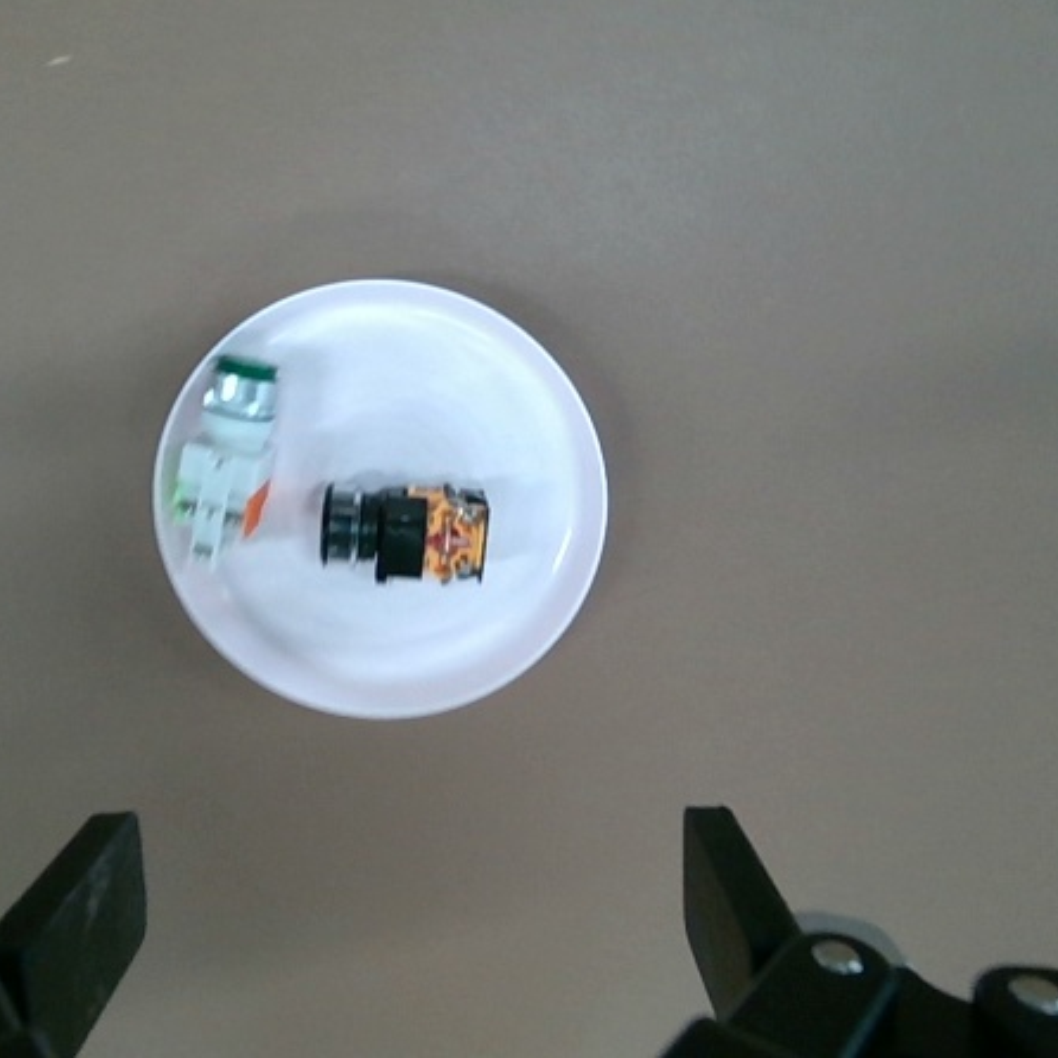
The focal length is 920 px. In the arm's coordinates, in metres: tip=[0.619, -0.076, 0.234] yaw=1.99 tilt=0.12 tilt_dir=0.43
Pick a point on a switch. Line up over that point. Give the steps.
Switch: at (409, 534)
Going straight down, the gripper lands at: (439, 520)
Error right in the image ≈ -0.012 m
Error up in the image ≈ -0.005 m
Image right, in the arm's axes = (cos(yaw), sin(yaw)) = (cos(1.99), sin(1.99)) = (-0.407, 0.913)
Image up, in the arm's axes = (-sin(yaw), cos(yaw)) = (-0.913, -0.407)
Move = error right × image right + error up × image up = -0.012 × (-0.407, 0.913) + (-0.005) × (-0.913, -0.407) = (0.009, -0.009) m
Target = tip + move = (0.619, -0.076) + (0.009, -0.009) = (0.628, -0.085) m
Length of the move = √(0.009² + (-0.009)²) = 0.013 m
Lined up already (within 0.02 m)? 0.013 < 0.02, so yes
